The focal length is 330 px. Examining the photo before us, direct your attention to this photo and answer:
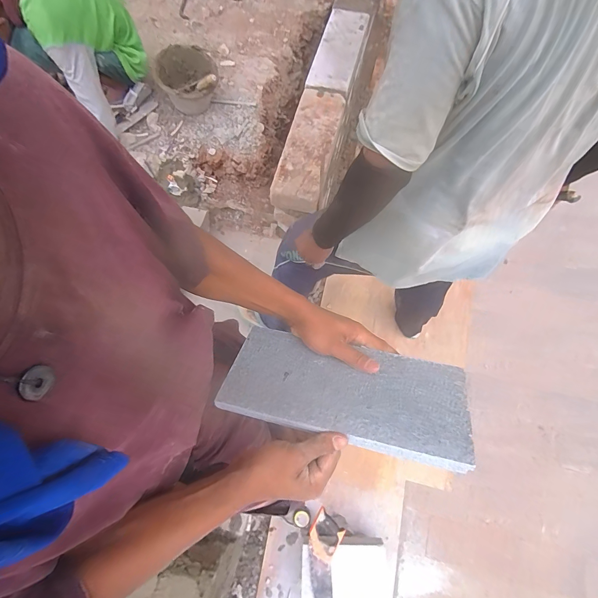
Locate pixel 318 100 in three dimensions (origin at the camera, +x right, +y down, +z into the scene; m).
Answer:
(0.089, -0.905, 1.499)

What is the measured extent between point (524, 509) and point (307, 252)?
1.385 m

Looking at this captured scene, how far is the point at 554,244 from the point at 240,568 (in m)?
1.973

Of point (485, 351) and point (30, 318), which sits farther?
point (485, 351)

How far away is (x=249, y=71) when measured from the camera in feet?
5.478

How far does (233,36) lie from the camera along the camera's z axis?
5.643 ft

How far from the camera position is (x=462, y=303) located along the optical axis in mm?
1516

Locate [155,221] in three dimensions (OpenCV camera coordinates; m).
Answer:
(-0.150, -0.081, 0.343)

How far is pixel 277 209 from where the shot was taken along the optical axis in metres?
1.427

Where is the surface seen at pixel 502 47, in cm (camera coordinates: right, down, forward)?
(22.6, -28.0, 36.5)

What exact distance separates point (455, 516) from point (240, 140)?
181.4cm

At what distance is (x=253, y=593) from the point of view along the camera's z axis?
4.159 feet

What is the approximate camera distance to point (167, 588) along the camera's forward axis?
2.729 ft

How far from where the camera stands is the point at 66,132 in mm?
239

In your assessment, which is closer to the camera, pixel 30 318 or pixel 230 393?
pixel 30 318

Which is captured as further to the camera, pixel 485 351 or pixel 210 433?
pixel 485 351

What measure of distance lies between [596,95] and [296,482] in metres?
0.638

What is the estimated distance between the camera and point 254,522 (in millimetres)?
1342

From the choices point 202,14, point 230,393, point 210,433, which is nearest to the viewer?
point 230,393

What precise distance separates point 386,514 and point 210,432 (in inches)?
46.68

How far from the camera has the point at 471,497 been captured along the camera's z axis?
4.377ft

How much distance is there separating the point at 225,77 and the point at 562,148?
5.248 feet

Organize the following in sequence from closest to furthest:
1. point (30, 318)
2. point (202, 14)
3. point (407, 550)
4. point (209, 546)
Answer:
point (30, 318), point (209, 546), point (407, 550), point (202, 14)
